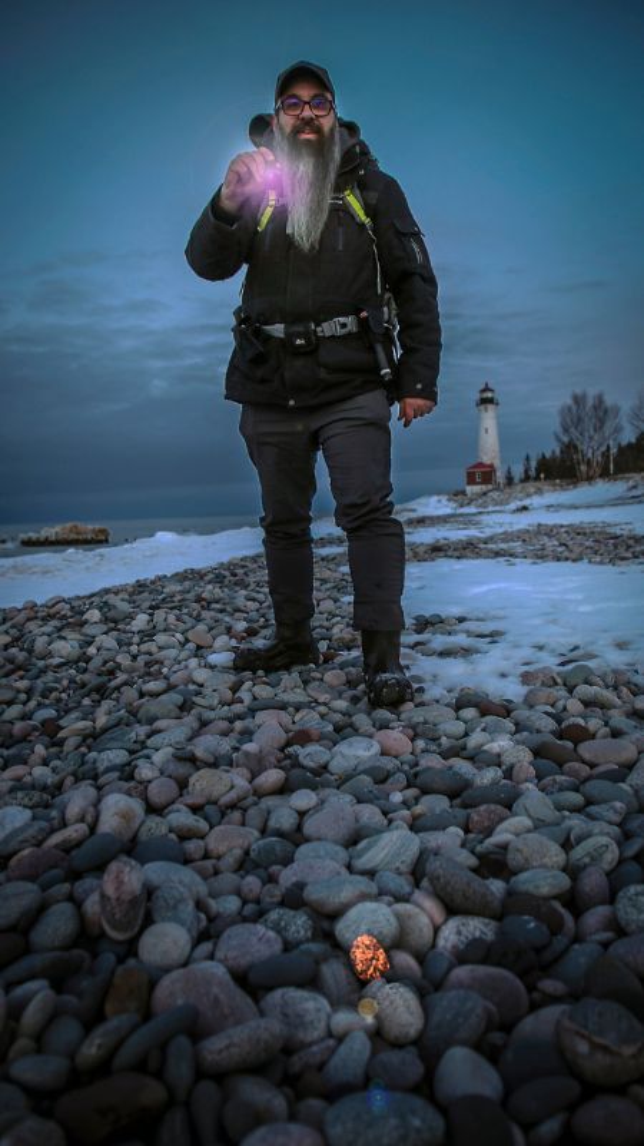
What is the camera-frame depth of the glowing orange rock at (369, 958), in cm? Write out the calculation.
Opposite edges: (368, 934), (368, 982)
Physical size across the view ≈ 9.0 cm
Apparent size = 982 − 934 = 48 px
Focal length ≈ 640 px
Distance from the camera = focal length × physical size ÷ apparent size = 640 × 9.0 ÷ 48 = 120.0 cm
